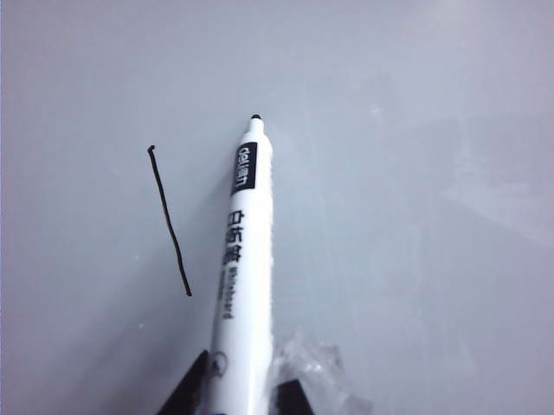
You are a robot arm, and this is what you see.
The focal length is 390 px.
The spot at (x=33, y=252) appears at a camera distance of 0.21 m.
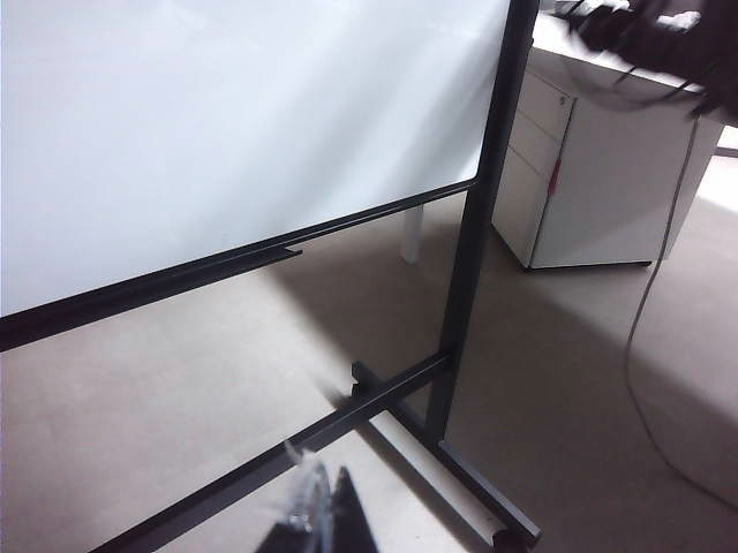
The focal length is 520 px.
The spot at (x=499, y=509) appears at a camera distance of 1.01 m.
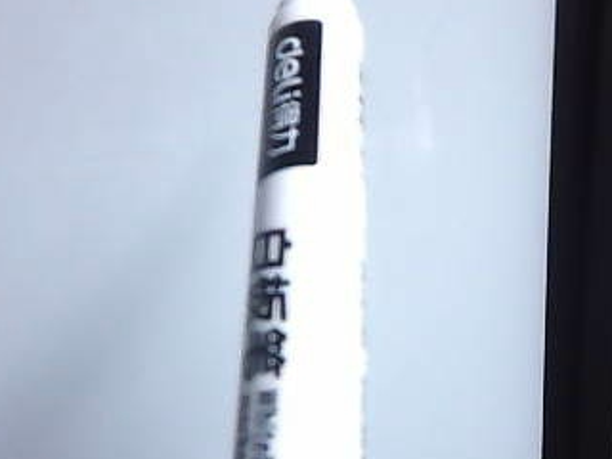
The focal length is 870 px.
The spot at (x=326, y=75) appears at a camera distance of 0.12 m.
